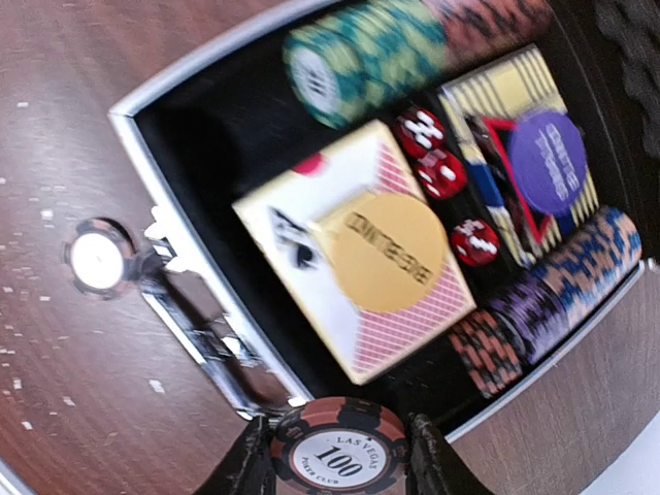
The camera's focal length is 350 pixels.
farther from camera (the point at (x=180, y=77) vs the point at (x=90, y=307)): the point at (x=90, y=307)
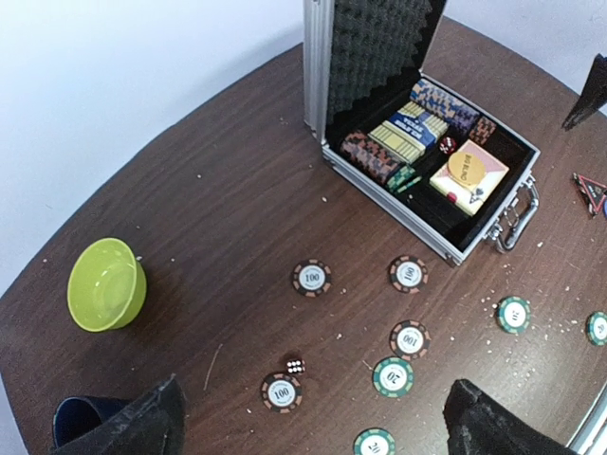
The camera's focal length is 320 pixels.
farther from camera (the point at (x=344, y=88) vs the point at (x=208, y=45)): the point at (x=208, y=45)
